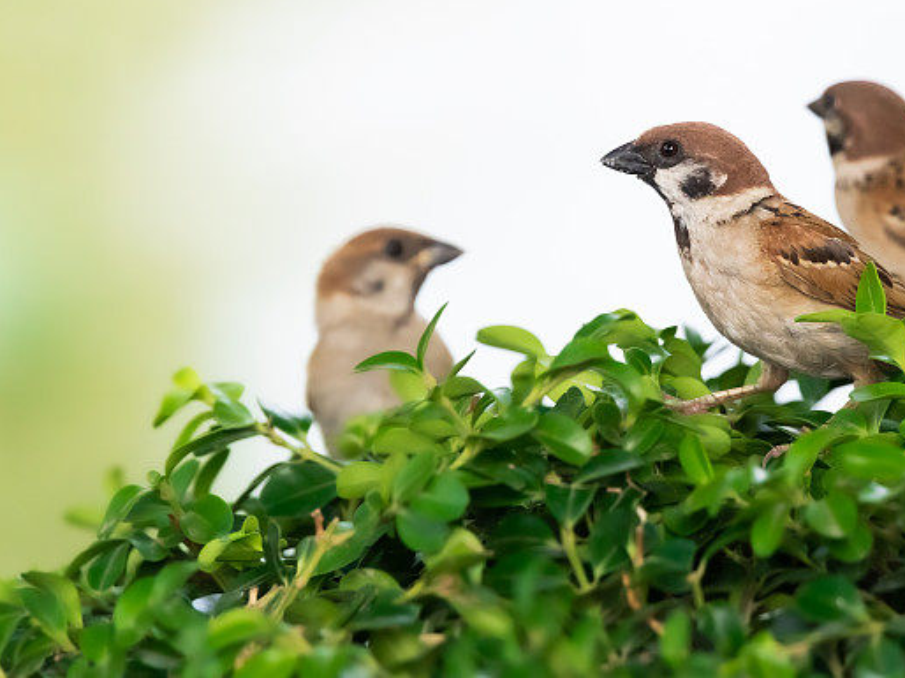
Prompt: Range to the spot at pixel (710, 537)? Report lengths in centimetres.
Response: 31.8

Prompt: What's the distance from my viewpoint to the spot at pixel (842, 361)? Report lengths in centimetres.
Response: 37.8

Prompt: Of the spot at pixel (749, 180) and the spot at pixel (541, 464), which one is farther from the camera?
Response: spot at pixel (749, 180)

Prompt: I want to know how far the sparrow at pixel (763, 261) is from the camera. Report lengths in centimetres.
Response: 38.9

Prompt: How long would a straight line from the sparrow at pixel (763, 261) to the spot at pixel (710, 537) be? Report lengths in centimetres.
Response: 8.2

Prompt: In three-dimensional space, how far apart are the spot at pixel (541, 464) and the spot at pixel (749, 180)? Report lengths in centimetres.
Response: 9.2

